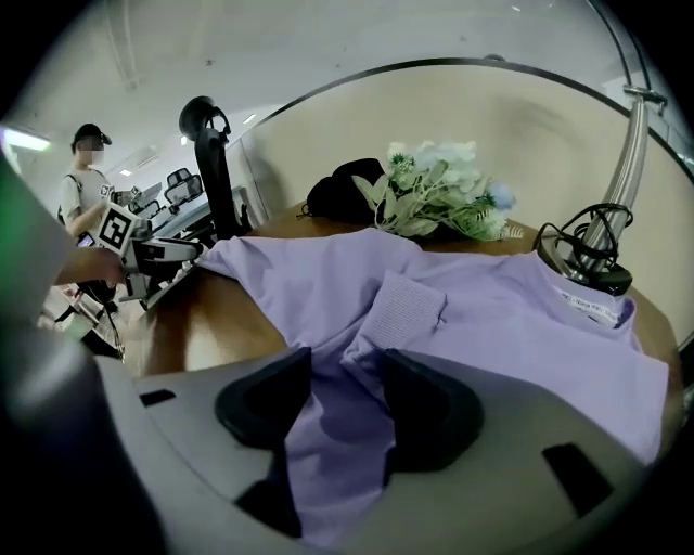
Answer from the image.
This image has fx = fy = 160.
The spot at (218, 145) lies at roughly 41.2 centimetres from the camera.
The direct distance between the spot at (284, 324) and the spot at (251, 246) works out to 14.0 centimetres.
Along the camera's viewing axis, the spot at (309, 268) is 14.2 centimetres out.
